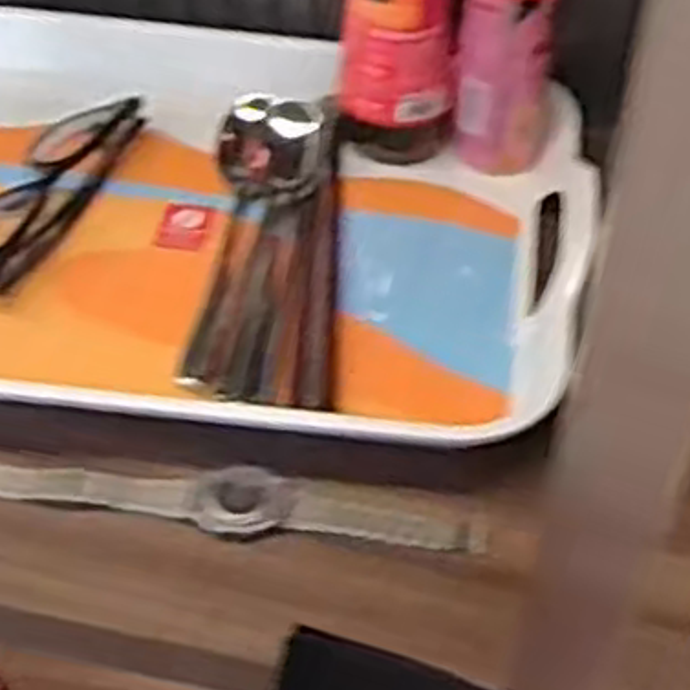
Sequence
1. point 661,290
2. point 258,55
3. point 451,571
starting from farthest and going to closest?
point 258,55
point 451,571
point 661,290

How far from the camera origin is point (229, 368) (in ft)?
1.673

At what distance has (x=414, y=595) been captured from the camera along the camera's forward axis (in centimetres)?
44.2

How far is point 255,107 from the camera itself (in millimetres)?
603

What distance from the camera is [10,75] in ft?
2.211

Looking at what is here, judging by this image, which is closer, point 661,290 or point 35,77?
point 661,290

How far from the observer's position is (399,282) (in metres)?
0.721

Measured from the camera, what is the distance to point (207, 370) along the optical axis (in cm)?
50.6

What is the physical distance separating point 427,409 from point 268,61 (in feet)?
1.207

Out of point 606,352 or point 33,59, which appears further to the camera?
point 33,59

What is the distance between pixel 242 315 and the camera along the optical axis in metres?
0.526

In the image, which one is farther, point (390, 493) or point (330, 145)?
point (330, 145)

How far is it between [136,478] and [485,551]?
0.144 meters

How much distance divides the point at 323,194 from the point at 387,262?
0.144 m

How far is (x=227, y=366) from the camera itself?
51.0 centimetres

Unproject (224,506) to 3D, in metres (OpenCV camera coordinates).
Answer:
(-0.047, 0.063, 0.461)

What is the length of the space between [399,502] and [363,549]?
2.6cm

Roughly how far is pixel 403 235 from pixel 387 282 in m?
0.032

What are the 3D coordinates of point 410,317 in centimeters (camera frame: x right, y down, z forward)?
(4.2, -1.7, 73.1)

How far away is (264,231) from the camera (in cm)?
56.5

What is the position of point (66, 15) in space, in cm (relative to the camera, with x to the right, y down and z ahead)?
(-15.7, -18.6, 69.1)

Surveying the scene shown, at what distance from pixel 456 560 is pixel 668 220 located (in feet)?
0.782

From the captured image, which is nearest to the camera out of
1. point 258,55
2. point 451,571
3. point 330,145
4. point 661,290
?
point 661,290
